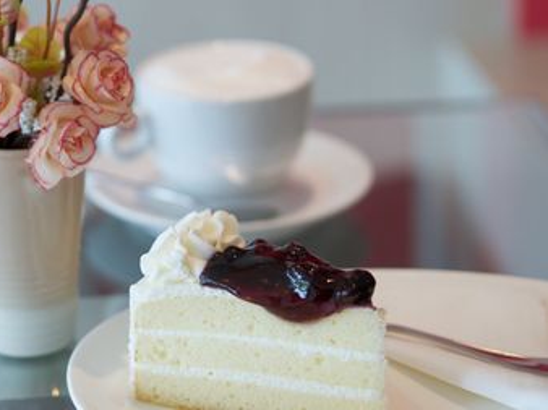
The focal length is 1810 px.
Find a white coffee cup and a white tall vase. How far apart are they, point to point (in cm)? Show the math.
White coffee cup: pixel (222, 114), depth ≈ 99.8 cm
White tall vase: pixel (20, 250), depth ≈ 86.4 cm
Difference in the image plane ≈ 12.0 cm
Depth difference = 99.8 - 86.4 = 13.4 cm
Straight-line distance = sqrt(difference in the image plane^2 + depth difference^2) = sqrt(12.0^2 + 13.4^2) = 18.0 cm
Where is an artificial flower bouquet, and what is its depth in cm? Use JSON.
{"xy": [2, 38], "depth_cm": 84.0}
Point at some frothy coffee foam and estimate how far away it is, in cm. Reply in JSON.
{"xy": [227, 70], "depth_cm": 103.9}
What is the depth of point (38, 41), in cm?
85.8
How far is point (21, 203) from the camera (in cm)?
85.2
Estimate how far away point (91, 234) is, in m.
1.013
